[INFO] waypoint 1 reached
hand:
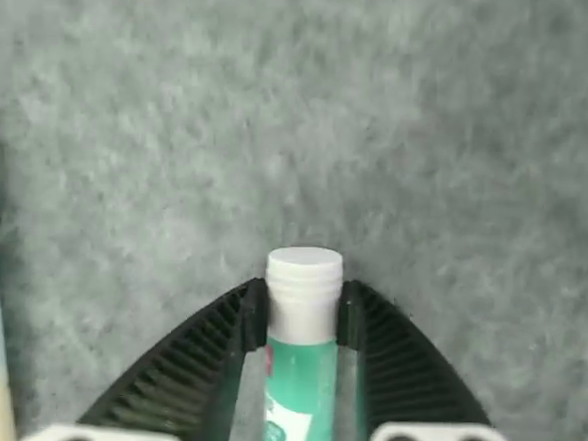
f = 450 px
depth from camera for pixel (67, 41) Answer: 117 millimeters
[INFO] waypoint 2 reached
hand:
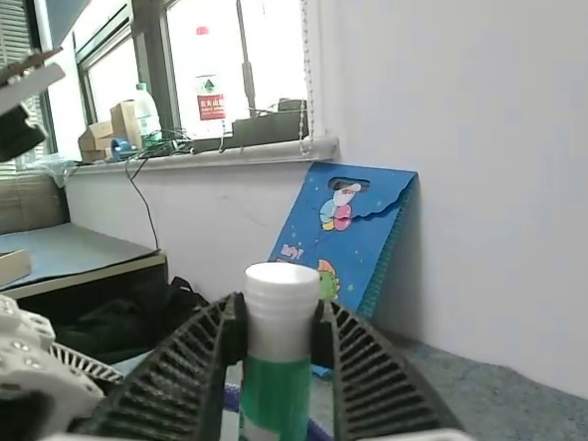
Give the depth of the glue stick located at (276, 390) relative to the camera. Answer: 123 millimeters
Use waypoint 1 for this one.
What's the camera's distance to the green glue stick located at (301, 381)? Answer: 118 millimeters
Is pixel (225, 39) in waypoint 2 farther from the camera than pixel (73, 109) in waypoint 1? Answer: yes
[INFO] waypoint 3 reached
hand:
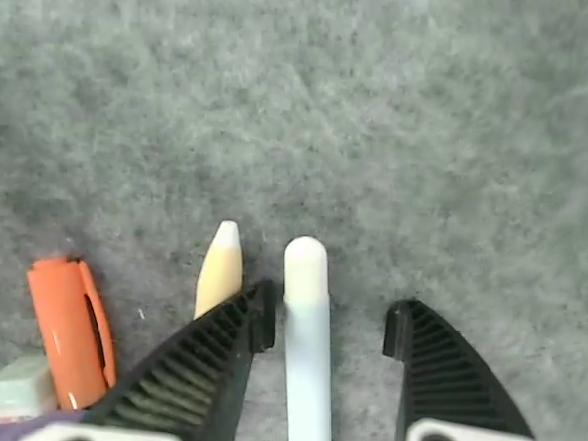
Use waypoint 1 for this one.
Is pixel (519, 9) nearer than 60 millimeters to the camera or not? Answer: no
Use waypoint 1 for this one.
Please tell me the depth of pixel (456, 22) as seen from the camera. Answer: 118 millimeters
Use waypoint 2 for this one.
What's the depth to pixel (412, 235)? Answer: 557 millimeters
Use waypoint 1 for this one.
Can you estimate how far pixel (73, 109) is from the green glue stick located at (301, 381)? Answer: 92 millimeters
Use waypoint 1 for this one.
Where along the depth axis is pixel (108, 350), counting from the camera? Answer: 131 millimeters
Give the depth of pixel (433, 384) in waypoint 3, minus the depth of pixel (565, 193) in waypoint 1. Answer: -35 millimeters
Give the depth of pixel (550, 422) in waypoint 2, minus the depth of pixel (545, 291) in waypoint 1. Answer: 264 millimeters
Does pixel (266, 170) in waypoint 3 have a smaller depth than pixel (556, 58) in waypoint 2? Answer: yes
